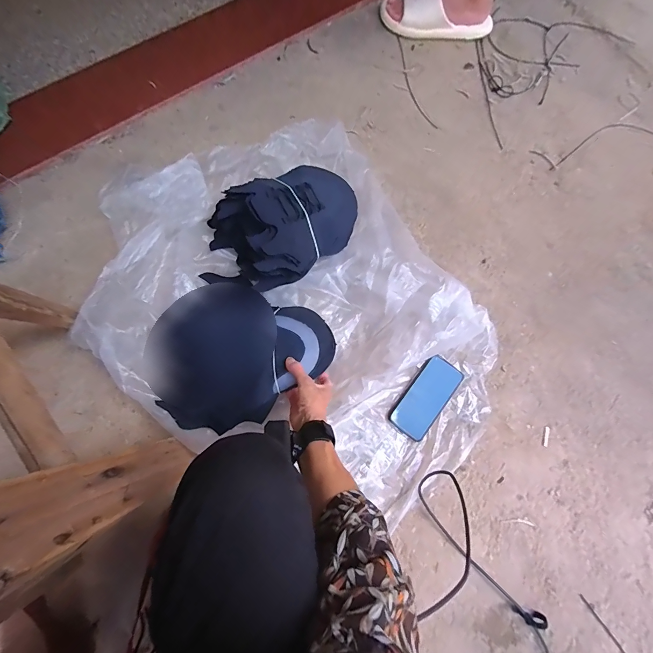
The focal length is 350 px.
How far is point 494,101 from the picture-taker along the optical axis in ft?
2.817

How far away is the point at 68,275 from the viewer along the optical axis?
2.301ft

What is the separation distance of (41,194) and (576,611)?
1.262 m

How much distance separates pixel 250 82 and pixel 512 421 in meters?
0.929

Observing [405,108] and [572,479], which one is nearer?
[572,479]

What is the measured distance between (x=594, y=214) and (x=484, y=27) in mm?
558

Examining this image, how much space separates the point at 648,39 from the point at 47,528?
62.35 inches

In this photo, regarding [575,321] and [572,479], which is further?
[575,321]

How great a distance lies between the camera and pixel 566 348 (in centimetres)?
70.2

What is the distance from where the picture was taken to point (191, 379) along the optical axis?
2.076 feet

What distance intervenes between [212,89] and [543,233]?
820mm

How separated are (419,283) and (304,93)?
542 millimetres

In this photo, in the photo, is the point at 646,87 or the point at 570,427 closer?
the point at 570,427

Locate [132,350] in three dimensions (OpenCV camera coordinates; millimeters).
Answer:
(-355, 44, 634)

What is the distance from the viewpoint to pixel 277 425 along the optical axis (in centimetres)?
46.1

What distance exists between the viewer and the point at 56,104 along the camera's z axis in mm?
852

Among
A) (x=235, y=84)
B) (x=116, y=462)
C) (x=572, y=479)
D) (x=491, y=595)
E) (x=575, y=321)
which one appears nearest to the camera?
(x=116, y=462)

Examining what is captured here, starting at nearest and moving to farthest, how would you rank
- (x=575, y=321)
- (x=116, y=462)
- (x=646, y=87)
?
(x=116, y=462) → (x=575, y=321) → (x=646, y=87)

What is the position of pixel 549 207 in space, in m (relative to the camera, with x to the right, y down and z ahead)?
(0.513, -0.274, 0.798)

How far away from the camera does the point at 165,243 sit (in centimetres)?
68.3

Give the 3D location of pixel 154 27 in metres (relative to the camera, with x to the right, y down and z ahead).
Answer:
(-0.432, -0.751, 0.873)

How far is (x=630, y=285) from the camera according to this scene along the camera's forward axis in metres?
0.747

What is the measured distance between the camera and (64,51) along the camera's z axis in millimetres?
880
